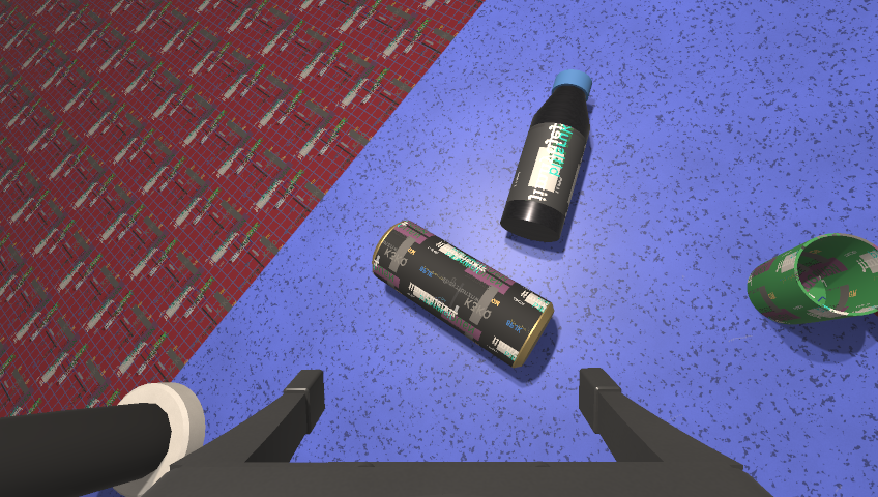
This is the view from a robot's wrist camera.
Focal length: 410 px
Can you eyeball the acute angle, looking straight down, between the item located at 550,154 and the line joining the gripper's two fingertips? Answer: 71 deg
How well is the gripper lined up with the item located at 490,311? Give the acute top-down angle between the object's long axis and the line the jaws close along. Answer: 34 deg
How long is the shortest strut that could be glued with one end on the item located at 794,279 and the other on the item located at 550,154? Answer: 13 centimeters
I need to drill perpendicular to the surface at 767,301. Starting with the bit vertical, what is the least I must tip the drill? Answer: 89 deg
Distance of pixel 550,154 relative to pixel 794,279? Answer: 16 centimeters
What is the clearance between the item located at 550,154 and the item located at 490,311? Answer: 3 centimeters
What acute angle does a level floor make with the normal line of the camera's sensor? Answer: 69 deg
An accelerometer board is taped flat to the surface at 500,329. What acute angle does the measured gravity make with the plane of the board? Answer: 69 deg
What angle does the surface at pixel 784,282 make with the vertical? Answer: 0 deg
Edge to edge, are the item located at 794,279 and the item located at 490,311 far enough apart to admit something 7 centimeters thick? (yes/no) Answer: Yes
